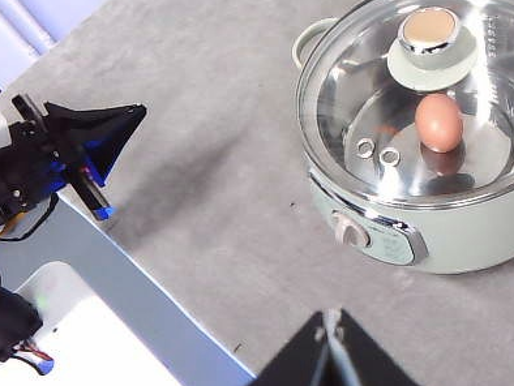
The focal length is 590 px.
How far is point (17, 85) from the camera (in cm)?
81.1
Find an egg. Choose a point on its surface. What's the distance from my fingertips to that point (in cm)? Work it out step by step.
Where the fingertips would meet: at (330, 325), depth ≈ 13.4 cm
Egg: at (438, 119), depth ≈ 48.5 cm
Forward = object depth - fingertip depth = 48.5 - 13.4 = 35.1 cm
Right of the fingertips ≈ 8.9 cm
Down from the fingertips ≈ -10.3 cm
Total distance = √(forward² + right² + down²) = √(35.1² + 8.9² + (-10.3)²) = 37.6 cm
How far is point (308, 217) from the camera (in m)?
0.599
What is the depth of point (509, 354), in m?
0.488
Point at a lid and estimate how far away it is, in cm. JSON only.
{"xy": [351, 89], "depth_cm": 55.9}
